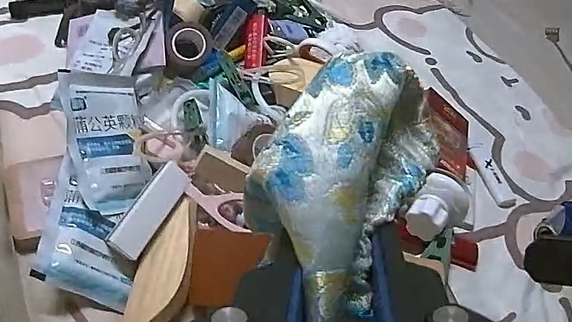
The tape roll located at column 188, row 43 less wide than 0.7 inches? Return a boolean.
false

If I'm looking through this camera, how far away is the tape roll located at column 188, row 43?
approximately 14.6 inches

